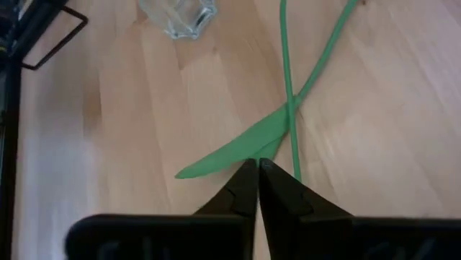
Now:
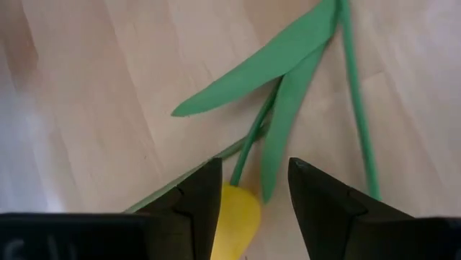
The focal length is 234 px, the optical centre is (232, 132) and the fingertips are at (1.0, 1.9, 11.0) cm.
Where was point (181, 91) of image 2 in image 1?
[187, 159]
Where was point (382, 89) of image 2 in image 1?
[319, 172]
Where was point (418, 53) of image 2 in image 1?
[343, 149]
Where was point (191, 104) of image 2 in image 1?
[190, 170]
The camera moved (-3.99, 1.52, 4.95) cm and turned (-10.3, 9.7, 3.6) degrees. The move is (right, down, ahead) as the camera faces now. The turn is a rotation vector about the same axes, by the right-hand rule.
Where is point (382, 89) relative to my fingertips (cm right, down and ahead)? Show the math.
Match in image 1: (319, 172)
Lens distortion: small
Corrected for the turn = (319, 172) rotated by (10.3, -9.7, -3.6) degrees = (276, 125)
Shift in x = 276 − 382 = -106 px
Pixels from centre = 276 − 232 = 44 px
Depth = (focal length × move right − pixels from centre × move ahead) ÷ shift = (234 × (-3.99) − 44 × 4.95) ÷ (-106) = (-933.66 − 217.8) ÷ (-106) = -1151.46 ÷ (-106) = 10.9 cm
Right of the camera = (x − centre x) × depth ÷ focal length = (382 − 232) × 10.9 ÷ 234 = 7.0 cm
Down from the camera = (y − centre y) × depth ÷ focal length = (89 − 132) × 10.9 ÷ 234 = -2.0 cm
Offset = (right, down, depth) − fingertips = (7.0, -2.0, 10.9) − (1.0, 1.9, 11.0) = (6.0, -3.9, -0.1) cm
Would closing now pinch that exact spot? no
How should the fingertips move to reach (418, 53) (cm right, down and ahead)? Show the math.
Match in image 1: (343, 149)
Lens distortion: small
Corrected for the turn = (343, 149) rotated by (10.3, -9.7, -3.6) degrees = (298, 102)
Shift in x = 298 − 418 = -120 px
Pixels from centre = 298 − 232 = 66 px
Depth = (focal length × move right − pixels from centre × move ahead) ÷ shift = (234 × (-3.99) − 66 × 4.95) ÷ (-120) = (-933.66 − 326.7) ÷ (-120) = -1260.36 ÷ (-120) = 10.5 cm
Right of the camera ≈ 8.5 cm
Down from the camera ≈ -3.6 cm
Offset = (right, down, depth) − fingertips = (8.5, -3.6, 10.5) − (1.0, 1.9, 11.0) = (7.5, -5.5, -0.5) cm
Would closing now pinch that exact spot? no
